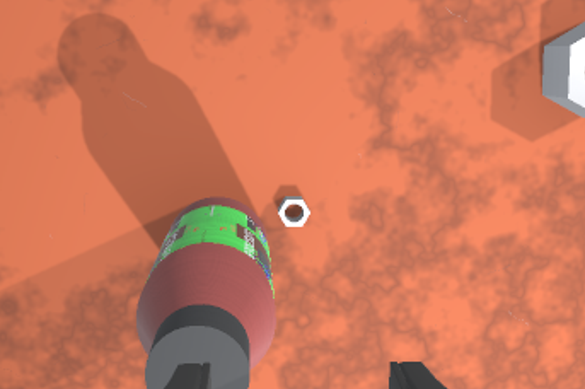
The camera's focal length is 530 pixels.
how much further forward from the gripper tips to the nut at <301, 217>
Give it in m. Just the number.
0.120
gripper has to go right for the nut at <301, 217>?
yes
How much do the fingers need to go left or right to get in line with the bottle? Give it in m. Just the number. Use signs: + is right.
-0.025
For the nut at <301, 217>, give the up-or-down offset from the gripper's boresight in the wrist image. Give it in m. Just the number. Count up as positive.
+0.003
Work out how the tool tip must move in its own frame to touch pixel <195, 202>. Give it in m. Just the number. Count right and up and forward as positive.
(-0.039, +0.010, +0.123)
